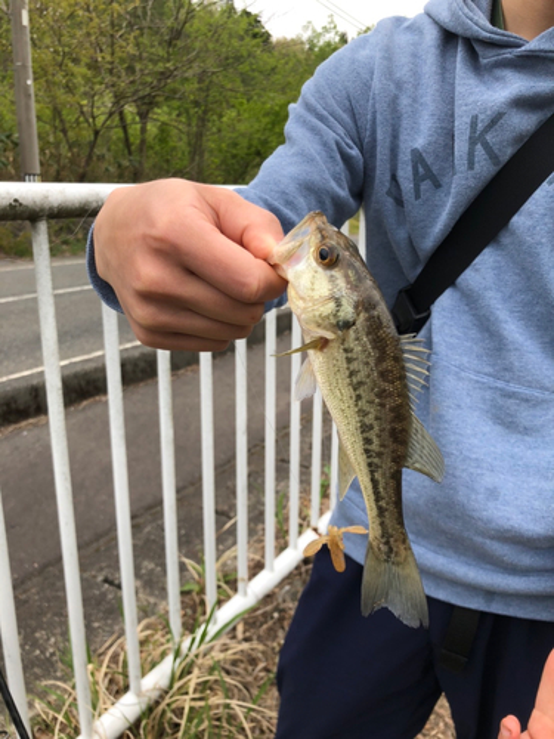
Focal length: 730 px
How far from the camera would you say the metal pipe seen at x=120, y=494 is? 105.5 cm
